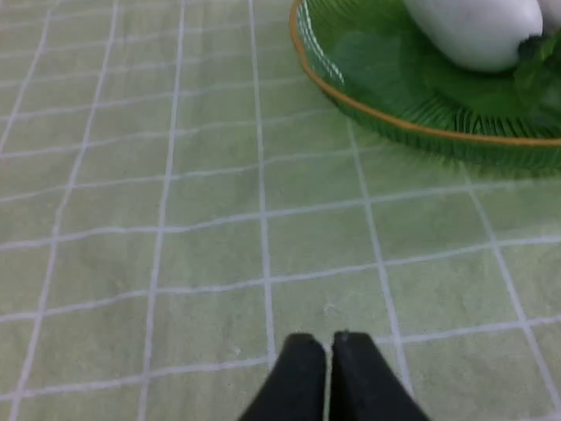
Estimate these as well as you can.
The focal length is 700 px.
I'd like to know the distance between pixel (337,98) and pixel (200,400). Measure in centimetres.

The segment joining pixel (337,98) and pixel (200,400) has a length of 14.6 cm.

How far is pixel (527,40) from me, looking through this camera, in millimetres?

Along the camera's viewing axis, pixel (527,40) is 345 mm out.

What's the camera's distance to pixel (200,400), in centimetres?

Pixel (200,400) is at a depth of 25.3 cm.

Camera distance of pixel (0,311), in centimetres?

Relative to the camera, pixel (0,311) sits at a depth of 30.0 cm.

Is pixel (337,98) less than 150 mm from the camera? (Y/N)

N

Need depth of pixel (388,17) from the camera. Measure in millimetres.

From where the picture was taken, pixel (388,17) is about 424 mm away.

